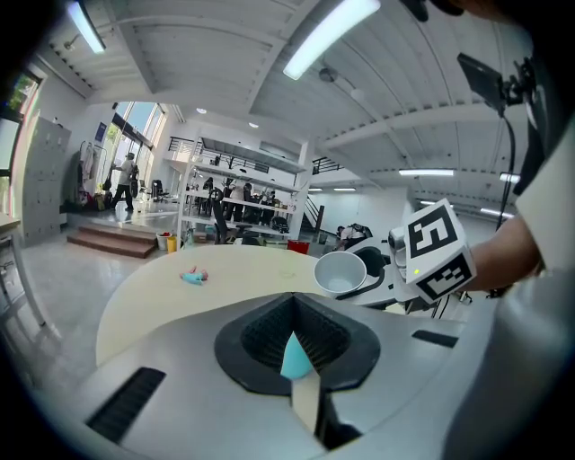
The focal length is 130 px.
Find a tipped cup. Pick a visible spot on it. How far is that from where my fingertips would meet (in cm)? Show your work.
Where the fingertips would meet: pixel (299, 290), depth ≈ 11.0 cm
Tipped cup: pixel (340, 271), depth ≈ 21.1 cm
Forward = object depth - fingertip depth = 21.1 - 11.0 = 10.1 cm
Right of the fingertips ≈ 7.6 cm
Down from the fingertips ≈ 1.9 cm
Total distance = sqrt(forward^2 + right^2 + down^2) = sqrt(10.1^2 + 7.6^2 + 1.9^2) = 12.8 cm
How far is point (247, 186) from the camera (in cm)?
268.8
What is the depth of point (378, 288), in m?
0.14
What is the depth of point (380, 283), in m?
0.15
